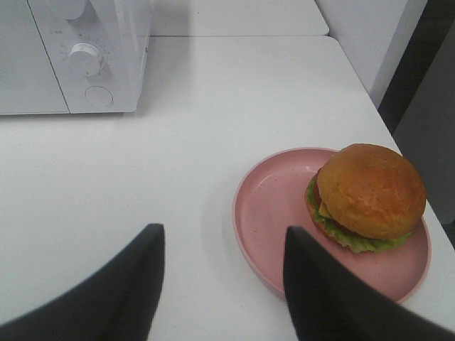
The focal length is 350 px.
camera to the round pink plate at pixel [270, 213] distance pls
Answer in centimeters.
40.6 centimeters

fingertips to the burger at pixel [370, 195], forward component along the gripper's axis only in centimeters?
19.3 centimeters

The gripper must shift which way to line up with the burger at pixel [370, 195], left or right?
Right

